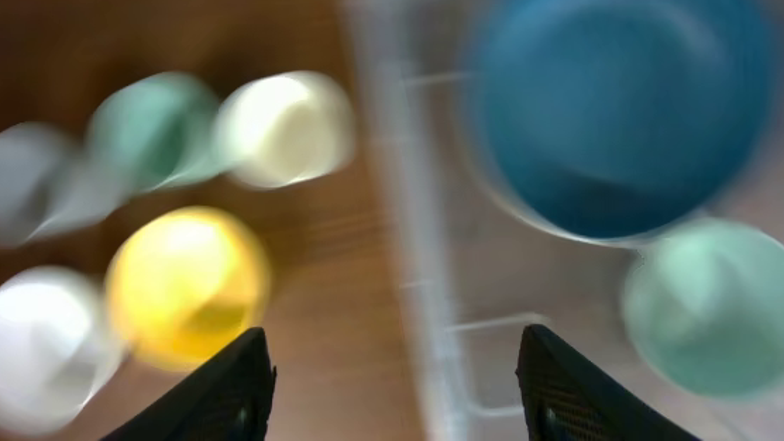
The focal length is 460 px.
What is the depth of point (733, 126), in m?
0.311
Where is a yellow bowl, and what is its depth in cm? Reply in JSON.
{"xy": [188, 279], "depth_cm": 39.6}
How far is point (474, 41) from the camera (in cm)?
38.3
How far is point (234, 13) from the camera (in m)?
0.404
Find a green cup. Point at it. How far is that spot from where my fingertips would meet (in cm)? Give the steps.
Where the fingertips would meet: pixel (396, 350), depth ≈ 9.5 cm
Green cup: pixel (719, 297), depth ≈ 35.5 cm
Forward = object depth − fingertip depth = 35.5 − 9.5 = 26.0 cm
Right of the fingertips ≈ 25.1 cm
Down from the fingertips ≈ 5.2 cm
Distance = √(forward² + right² + down²) = √(26.0² + 25.1² + 5.2²) = 36.5 cm
